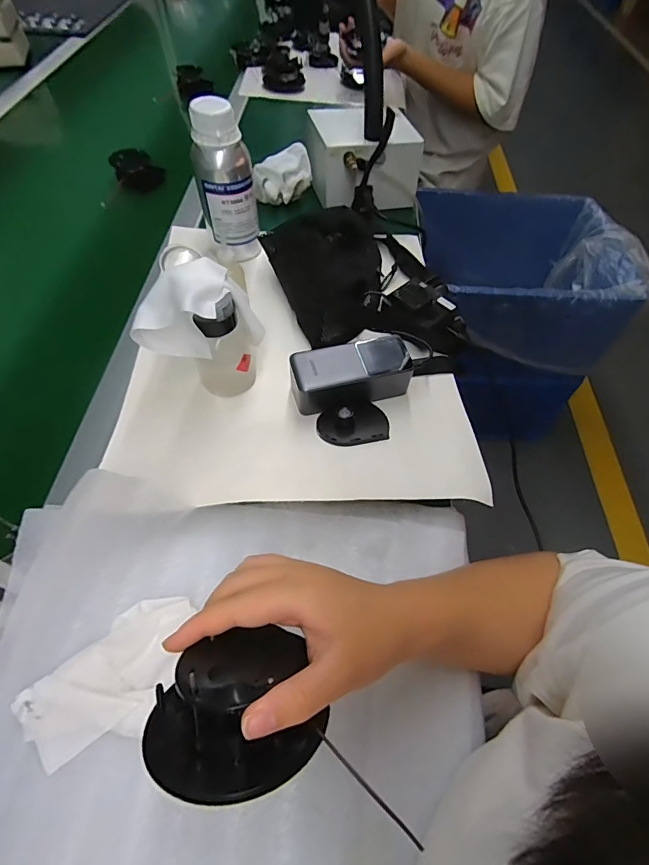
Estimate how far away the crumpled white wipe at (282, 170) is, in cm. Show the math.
Endpoints: (288, 146), (288, 204)
Physical span ≈ 9.5 cm
Apparent span = 204 − 146 = 58 px
Focal length ≈ 430 px
Depth = focal length × physical span ÷ apparent span = 430 × 9.5 ÷ 58 = 70.4 cm
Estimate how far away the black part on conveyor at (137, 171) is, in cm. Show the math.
Endpoints: (113, 170), (165, 170)
Physical span ≈ 8.7 cm
Apparent span = 165 − 113 = 52 px
Depth = focal length × physical span ÷ apparent span = 430 × 8.7 ÷ 52 = 71.9 cm
